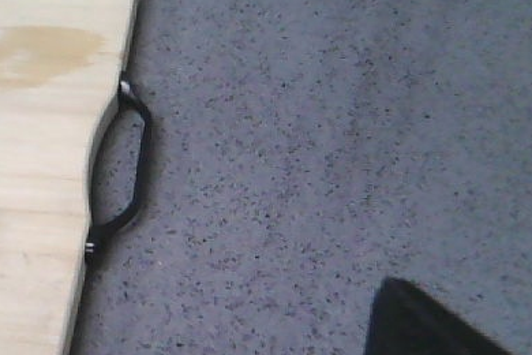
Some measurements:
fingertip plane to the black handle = 171 millimeters
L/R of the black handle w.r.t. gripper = left
